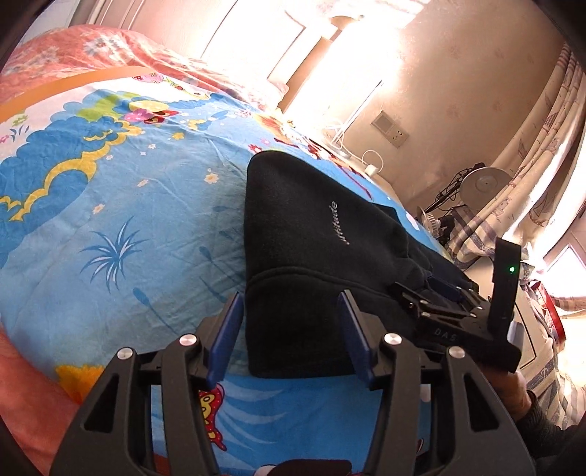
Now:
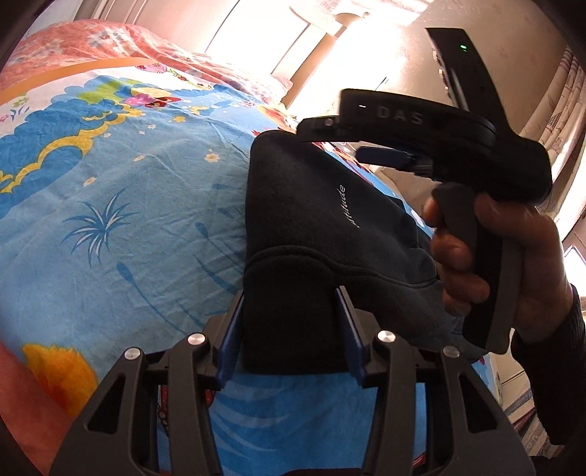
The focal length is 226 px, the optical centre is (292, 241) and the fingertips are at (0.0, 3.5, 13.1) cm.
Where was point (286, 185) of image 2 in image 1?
[280, 210]
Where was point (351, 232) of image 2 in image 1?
[341, 249]
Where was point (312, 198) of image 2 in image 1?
[304, 219]
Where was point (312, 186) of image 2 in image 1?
[305, 207]
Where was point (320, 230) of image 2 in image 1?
[311, 253]
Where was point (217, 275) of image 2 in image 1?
[221, 295]
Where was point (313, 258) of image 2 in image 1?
[307, 276]
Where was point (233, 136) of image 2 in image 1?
[230, 153]
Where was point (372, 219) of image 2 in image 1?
[363, 233]
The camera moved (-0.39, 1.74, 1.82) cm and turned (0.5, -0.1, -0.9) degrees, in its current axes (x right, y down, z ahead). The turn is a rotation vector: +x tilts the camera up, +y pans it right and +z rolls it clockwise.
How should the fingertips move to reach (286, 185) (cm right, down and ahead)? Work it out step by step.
Match in image 1: (280, 210)
Lens distortion: small
Corrected for the turn = (280, 210) rotated by (-0.5, 0.1, 0.9) degrees = (281, 212)
Disparity in y = 212 - 185 = 27 px
Pixels from centre = 212 - 241 = -29 px
Depth = (focal length · move down - pixels from centre · move ahead) / disparity = (226 · 1.74 - (-29) · 1.82) / 27 = (393.24 - (-52.78)) / 27 = 446.02 / 27 = 16.5 cm
Right of the camera = (x - centre x) · depth / focal length = (286 - 292) · 16.5 / 226 = -0.4 cm
Down from the camera = (y - centre y) · depth / focal length = (185 - 241) · 16.5 / 226 = -4.1 cm
Offset = (right, down, depth) - fingertips = (-0.4, -4.1, 16.5) - (0.0, 3.5, 13.1) = (-0.4, -7.6, 3.4) cm
Between the fingers? no
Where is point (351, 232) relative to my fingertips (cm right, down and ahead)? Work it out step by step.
Match in image 1: (341, 249)
Lens distortion: small
Corrected for the turn = (341, 249) rotated by (-0.5, 0.1, 0.9) degrees = (341, 252)
Disparity in y = 252 - 232 = 20 px
Pixels from centre = 252 - 241 = 11 px
Depth = (focal length · move down - pixels from centre · move ahead) / disparity = (226 · 1.74 - 11 · 1.82) / 20 = (393.24 - 20.02) / 20 = 373.22 / 20 = 18.7 cm
Right of the camera ≈ 5.0 cm
Down from the camera ≈ -0.7 cm
Offset = (right, down, depth) - fingertips = (5.0, -0.7, 18.7) - (0.0, 3.5, 13.1) = (5.0, -4.2, 5.6) cm
Between the fingers? no
